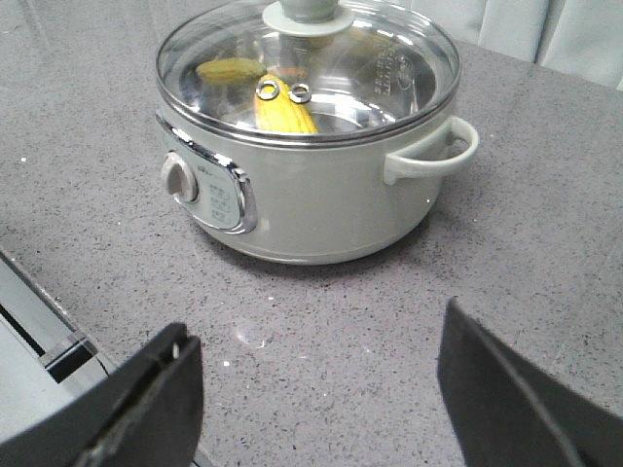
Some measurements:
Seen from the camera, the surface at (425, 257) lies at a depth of 416 millimeters.
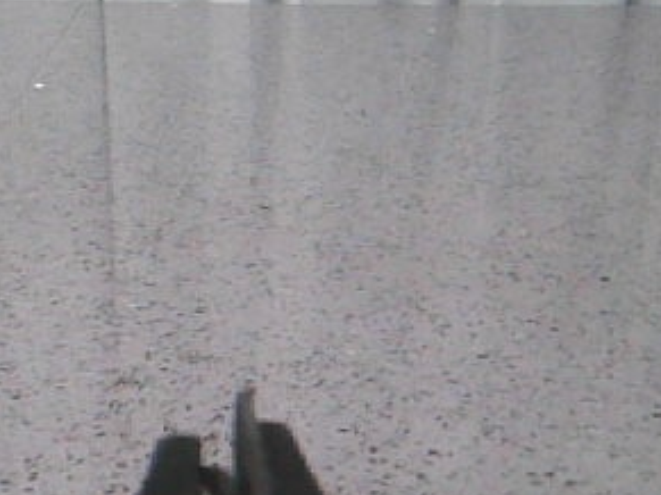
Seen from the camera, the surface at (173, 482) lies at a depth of 99 millimeters.
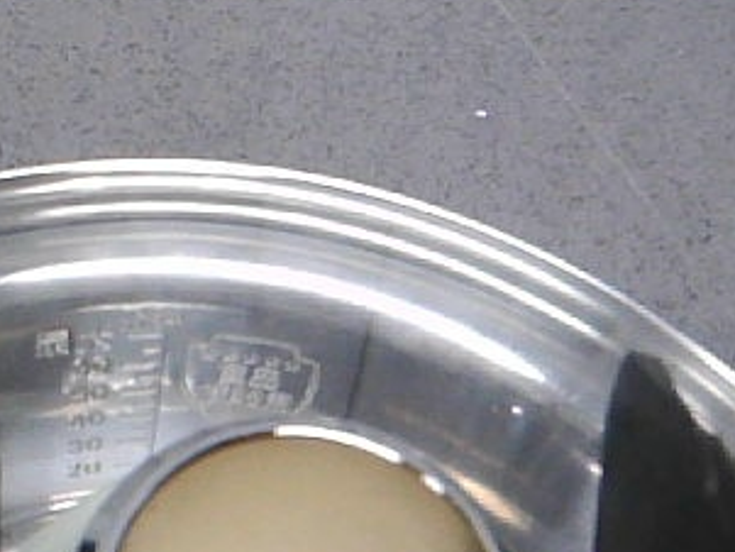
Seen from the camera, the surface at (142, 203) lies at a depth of 224 millimeters.
